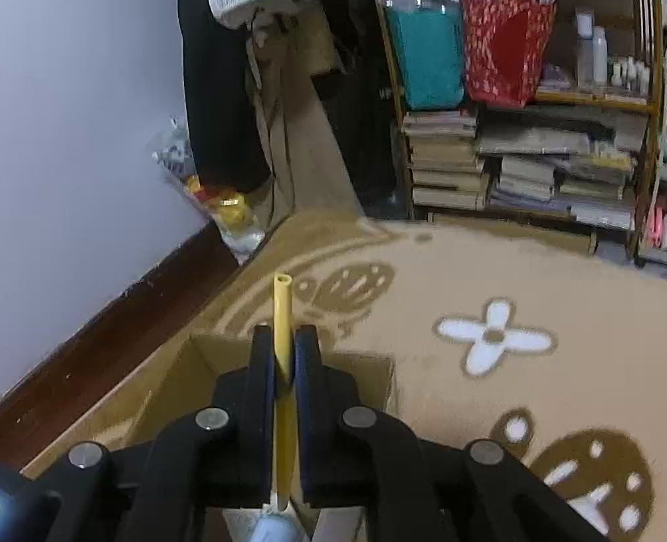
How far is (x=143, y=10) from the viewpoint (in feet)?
2.947

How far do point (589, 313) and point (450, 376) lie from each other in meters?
0.161

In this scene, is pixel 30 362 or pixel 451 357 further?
pixel 30 362

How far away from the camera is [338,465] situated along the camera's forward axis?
0.238 feet

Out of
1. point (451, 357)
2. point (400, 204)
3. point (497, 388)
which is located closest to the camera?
point (497, 388)

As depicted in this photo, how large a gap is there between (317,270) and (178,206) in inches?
33.78

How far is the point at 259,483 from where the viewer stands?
2.67 inches

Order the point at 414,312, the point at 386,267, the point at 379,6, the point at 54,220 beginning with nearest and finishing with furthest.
the point at 414,312 < the point at 386,267 < the point at 379,6 < the point at 54,220

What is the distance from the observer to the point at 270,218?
116.0cm

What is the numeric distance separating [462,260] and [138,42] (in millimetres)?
1037

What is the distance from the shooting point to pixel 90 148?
913mm

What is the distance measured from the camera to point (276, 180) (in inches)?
43.28

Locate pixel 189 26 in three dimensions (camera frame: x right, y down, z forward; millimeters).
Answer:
(-338, -591, 822)

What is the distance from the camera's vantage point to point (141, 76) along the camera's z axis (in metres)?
0.965

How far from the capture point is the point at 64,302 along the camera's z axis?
0.956 m

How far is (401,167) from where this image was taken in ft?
3.645

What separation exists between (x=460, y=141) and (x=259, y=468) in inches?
40.38

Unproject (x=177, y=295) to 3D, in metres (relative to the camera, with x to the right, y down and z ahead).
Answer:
(-0.496, 0.084, 1.247)

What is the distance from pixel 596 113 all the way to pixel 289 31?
796 millimetres

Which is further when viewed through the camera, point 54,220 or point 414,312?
point 54,220

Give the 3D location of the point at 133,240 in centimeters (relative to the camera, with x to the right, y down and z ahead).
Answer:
(-58.5, -8.1, 109.9)

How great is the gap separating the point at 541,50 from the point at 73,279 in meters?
1.296

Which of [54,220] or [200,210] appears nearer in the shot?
[54,220]
